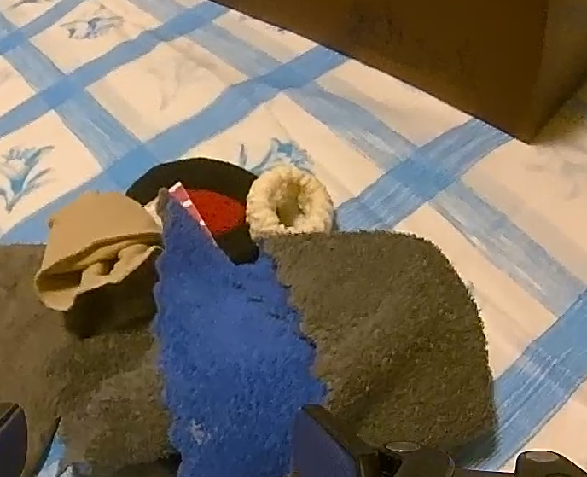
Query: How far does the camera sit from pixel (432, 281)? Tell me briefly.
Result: Somewhere near 22.8 centimetres.
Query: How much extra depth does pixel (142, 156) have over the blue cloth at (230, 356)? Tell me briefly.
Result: 14.2 centimetres more distance.
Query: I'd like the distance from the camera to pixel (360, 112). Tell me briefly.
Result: That's 35.9 centimetres.
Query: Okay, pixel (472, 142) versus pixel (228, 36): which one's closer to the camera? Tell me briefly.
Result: Pixel (472, 142) is the nearer one.
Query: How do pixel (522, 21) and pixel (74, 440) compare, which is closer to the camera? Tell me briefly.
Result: Pixel (74, 440), it seems.
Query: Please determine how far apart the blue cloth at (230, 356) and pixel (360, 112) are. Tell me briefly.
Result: Somewhere around 18.8 centimetres.
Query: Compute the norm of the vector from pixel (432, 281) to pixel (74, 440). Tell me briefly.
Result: Just about 14.4 centimetres.
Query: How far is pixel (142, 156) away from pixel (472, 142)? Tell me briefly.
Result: Approximately 18.6 centimetres.
